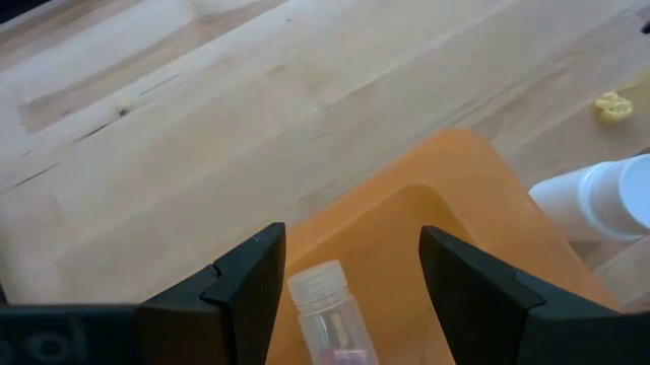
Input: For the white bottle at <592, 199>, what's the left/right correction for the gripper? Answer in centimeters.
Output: 11.9 cm right
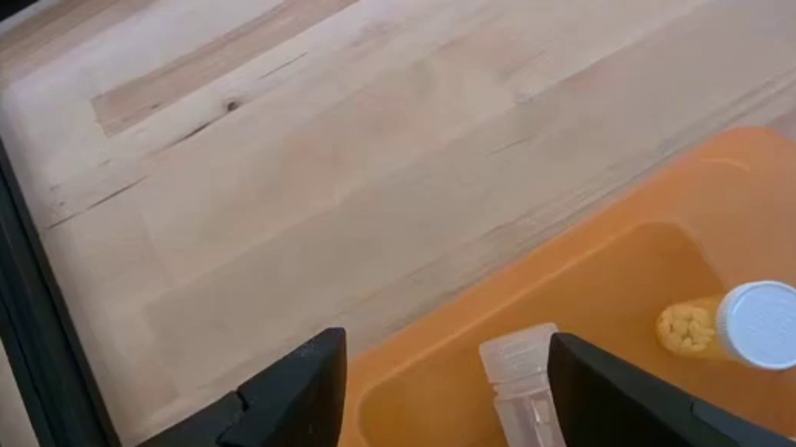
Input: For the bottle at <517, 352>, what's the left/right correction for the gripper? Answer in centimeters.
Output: 3.1 cm right
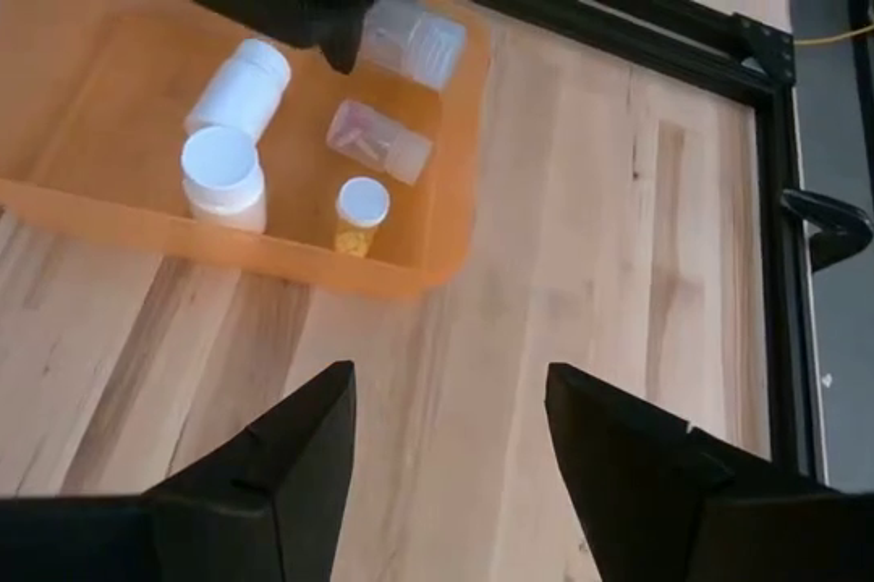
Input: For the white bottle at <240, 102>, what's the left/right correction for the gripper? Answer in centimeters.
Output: 10.5 cm left
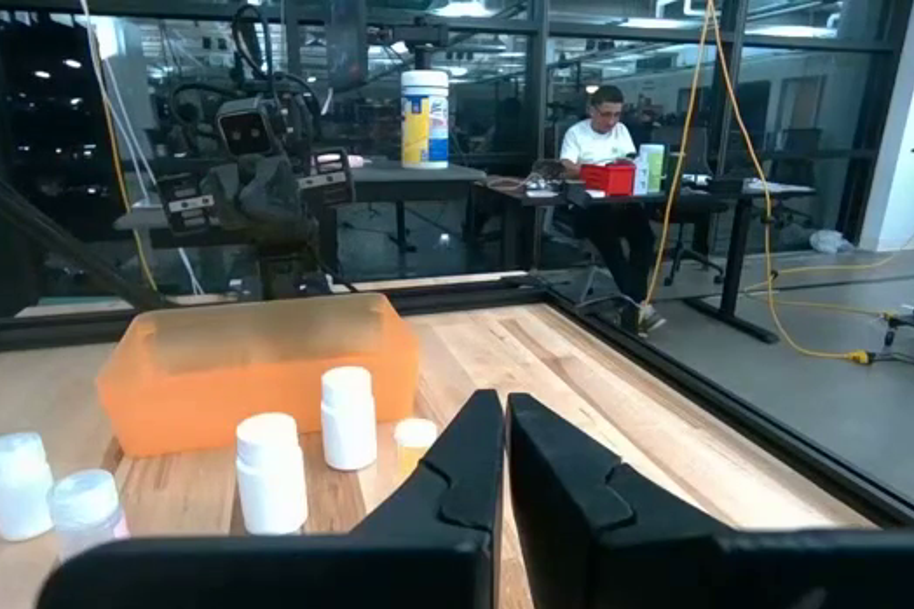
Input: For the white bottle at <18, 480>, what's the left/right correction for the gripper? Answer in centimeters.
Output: 27.9 cm left
